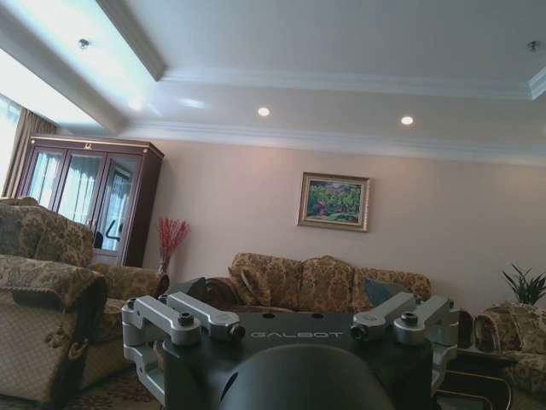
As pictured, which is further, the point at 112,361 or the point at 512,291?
the point at 512,291

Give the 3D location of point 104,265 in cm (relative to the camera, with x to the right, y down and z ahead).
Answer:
(-123.7, 43.7, 250.4)

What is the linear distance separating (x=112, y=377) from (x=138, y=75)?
2.680 meters

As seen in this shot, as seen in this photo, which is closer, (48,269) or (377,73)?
(48,269)

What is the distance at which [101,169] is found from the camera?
3.812 meters

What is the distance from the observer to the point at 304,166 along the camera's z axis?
13.134 ft

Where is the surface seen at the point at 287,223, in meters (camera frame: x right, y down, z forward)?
(0.211, 0.187, 3.874)

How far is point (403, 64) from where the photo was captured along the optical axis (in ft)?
9.245

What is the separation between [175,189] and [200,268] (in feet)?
3.391

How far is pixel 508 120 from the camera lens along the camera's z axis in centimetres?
325.7

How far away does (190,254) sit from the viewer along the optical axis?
392.0cm

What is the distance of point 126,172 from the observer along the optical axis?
150.63 inches

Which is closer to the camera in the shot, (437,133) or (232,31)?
(232,31)

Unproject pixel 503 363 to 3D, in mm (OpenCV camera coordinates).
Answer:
(1078, 717, 1517)

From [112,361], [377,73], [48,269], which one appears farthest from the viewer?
[377,73]

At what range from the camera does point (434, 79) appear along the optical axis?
2.958 m

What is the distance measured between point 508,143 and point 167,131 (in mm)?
4045

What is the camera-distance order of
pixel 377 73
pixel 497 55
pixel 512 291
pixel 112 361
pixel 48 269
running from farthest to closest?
pixel 512 291 > pixel 377 73 > pixel 497 55 > pixel 112 361 > pixel 48 269

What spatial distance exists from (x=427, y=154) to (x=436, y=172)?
243 mm

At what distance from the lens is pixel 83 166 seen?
153.55 inches

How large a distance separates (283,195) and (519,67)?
8.074 ft

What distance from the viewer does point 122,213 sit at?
375.0 centimetres

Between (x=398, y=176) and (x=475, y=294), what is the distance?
1.484m
